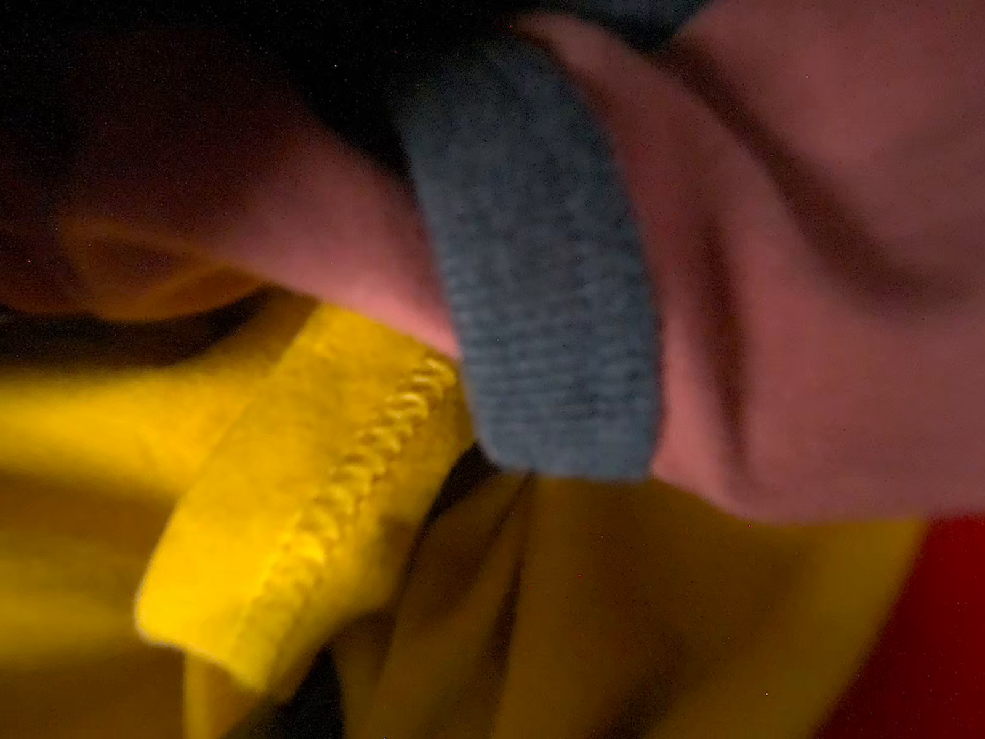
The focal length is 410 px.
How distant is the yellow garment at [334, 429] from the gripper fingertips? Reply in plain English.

It's 57 millimeters.

